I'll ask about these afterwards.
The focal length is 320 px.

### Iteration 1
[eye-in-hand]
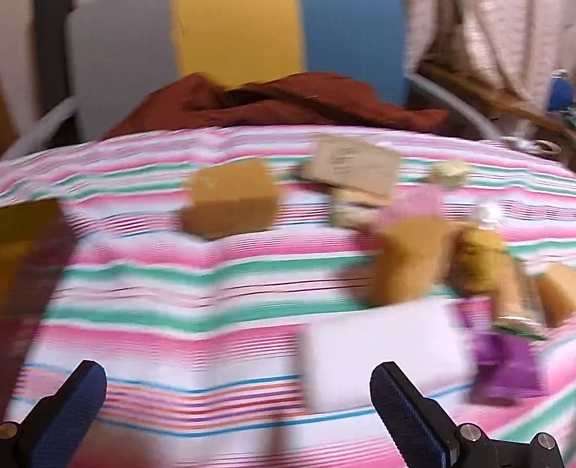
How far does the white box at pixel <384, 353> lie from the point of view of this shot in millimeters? 168 mm
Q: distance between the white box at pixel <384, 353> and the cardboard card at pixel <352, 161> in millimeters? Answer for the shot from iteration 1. 198 mm
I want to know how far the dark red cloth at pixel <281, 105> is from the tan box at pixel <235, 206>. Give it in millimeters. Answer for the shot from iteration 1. 391 mm

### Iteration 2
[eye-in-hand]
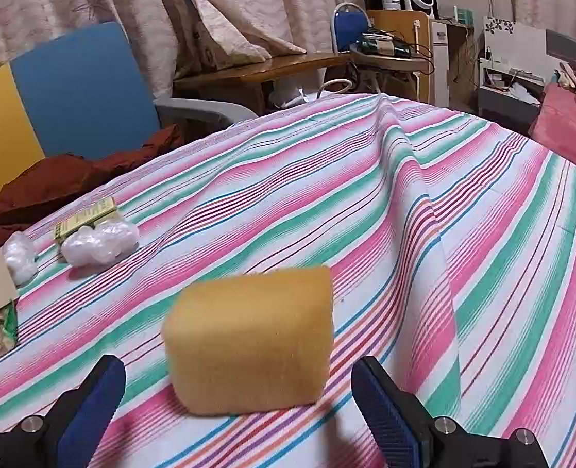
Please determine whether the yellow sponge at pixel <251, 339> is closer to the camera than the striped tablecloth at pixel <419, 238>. yes
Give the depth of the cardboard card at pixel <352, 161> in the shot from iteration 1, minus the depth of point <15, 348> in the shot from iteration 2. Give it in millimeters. 139 mm
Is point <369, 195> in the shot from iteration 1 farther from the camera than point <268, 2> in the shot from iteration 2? no
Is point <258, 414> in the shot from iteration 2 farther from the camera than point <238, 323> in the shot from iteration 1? no
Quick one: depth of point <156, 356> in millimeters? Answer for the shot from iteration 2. 167 mm
